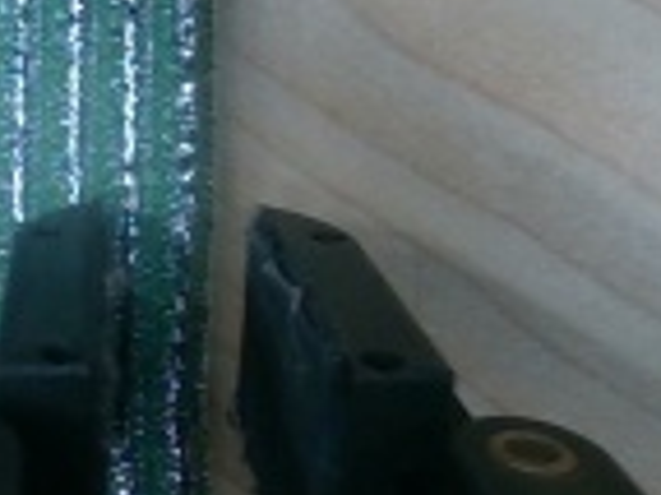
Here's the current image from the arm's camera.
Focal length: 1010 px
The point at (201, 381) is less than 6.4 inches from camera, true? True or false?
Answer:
True.
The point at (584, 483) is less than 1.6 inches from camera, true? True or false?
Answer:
False.
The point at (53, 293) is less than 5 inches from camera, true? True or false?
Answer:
True.
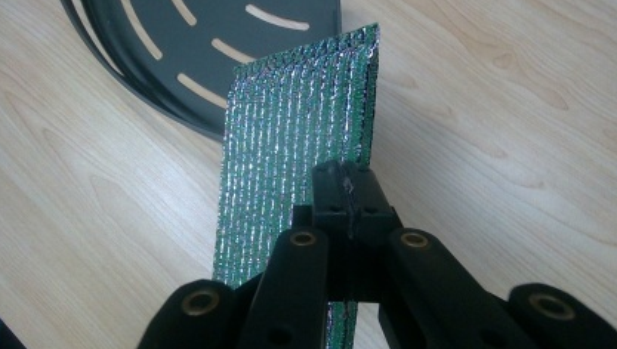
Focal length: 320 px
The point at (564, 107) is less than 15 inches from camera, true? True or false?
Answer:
True.
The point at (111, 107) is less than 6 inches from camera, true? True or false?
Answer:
False.
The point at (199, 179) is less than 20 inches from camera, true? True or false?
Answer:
True.
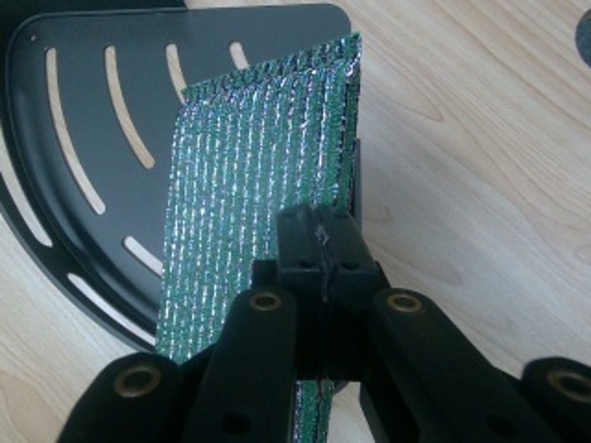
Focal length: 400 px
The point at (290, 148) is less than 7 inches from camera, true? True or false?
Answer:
True.
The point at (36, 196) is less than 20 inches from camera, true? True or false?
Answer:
True.
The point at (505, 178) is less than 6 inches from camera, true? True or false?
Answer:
False.
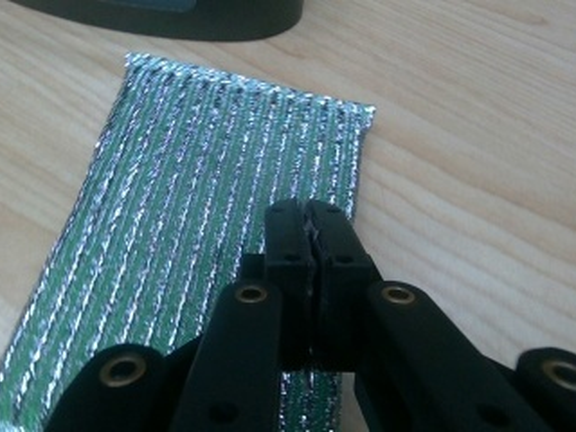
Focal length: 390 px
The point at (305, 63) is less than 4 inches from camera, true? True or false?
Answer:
False.
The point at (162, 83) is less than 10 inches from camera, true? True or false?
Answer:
True.
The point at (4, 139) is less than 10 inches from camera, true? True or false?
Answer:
True.
